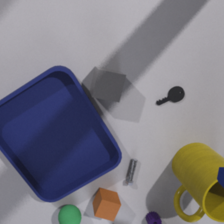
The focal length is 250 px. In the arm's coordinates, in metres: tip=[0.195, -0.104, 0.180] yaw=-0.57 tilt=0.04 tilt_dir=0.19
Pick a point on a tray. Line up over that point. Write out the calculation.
Tray: pixel (53, 135)
Going straight down, the gripper lands at: (75, 79)
Gap right in the image: about -0.037 m
Gap up in the image: about -0.090 m
Image right, in the arm's axes = (cos(yaw), sin(yaw)) = (cos(-0.57), sin(-0.57)) = (0.842, -0.540)
Image up, in the arm's axes = (-sin(yaw), cos(yaw)) = (0.540, 0.842)
Move = gap right * image right + gap up * image up = -0.037 * (0.842, -0.540) + (-0.090) * (0.540, 0.842) = (-0.080, -0.056) m
Goal = tip + move = (0.195, -0.104) + (-0.080, -0.056) = (0.115, -0.160) m
Distance to move = sqrt((-0.080)^2 + (-0.056)^2) = 0.098 m
Lined up before moving (within 0.02 m)? 0.098 >= 0.02, so no
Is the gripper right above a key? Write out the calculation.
Key: pixel (173, 95)
Going straight down, the gripper lands at: (75, 79)
Gap right in the image: about 0.152 m
Gap up in the image: about -0.032 m
Image right, in the arm's axes = (cos(yaw), sin(yaw)) = (cos(-0.57), sin(-0.57)) = (0.842, -0.540)
Image up, in the arm's axes = (-sin(yaw), cos(yaw)) = (0.540, 0.842)
Move = gap right * image right + gap up * image up = 0.152 * (0.842, -0.540) + (-0.032) * (0.540, 0.842) = (0.111, -0.109) m
Goal = tip + move = (0.195, -0.104) + (0.111, -0.109) = (0.306, -0.213) m
Distance to move = sqrt(0.111^2 + (-0.109)^2) = 0.156 m
Lined up (within 0.02 m)? 0.156 >= 0.02, so no
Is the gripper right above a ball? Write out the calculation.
Ball: pixel (69, 215)
Going straight down, the gripper lands at: (75, 79)
Gap right in the image: about -0.015 m
Gap up in the image: about -0.220 m
Image right, in the arm's axes = (cos(yaw), sin(yaw)) = (cos(-0.57), sin(-0.57)) = (0.842, -0.540)
Image up, in the arm's axes = (-sin(yaw), cos(yaw)) = (0.540, 0.842)
Move = gap right * image right + gap up * image up = -0.015 * (0.842, -0.540) + (-0.220) * (0.540, 0.842) = (-0.131, -0.177) m
Goal = tip + move = (0.195, -0.104) + (-0.131, -0.177) = (0.064, -0.281) m
Distance to move = sqrt((-0.131)^2 + (-0.177)^2) = 0.220 m
Lined up (within 0.02 m)? 0.220 >= 0.02, so no
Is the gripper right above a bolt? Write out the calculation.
Bolt: pixel (131, 172)
Going straight down, the gripper lands at: (75, 79)
Gap right in the image: about 0.091 m
Gap up in the image: about -0.160 m
Image right, in the arm's axes = (cos(yaw), sin(yaw)) = (cos(-0.57), sin(-0.57)) = (0.842, -0.540)
Image up, in the arm's axes = (-sin(yaw), cos(yaw)) = (0.540, 0.842)
Move = gap right * image right + gap up * image up = 0.091 * (0.842, -0.540) + (-0.160) * (0.540, 0.842) = (-0.010, -0.184) m
Goal = tip + move = (0.195, -0.104) + (-0.010, -0.184) = (0.185, -0.288) m
Distance to move = sqrt((-0.010)^2 + (-0.184)^2) = 0.184 m
Lined up (within 0.02 m)? 0.184 >= 0.02, so no
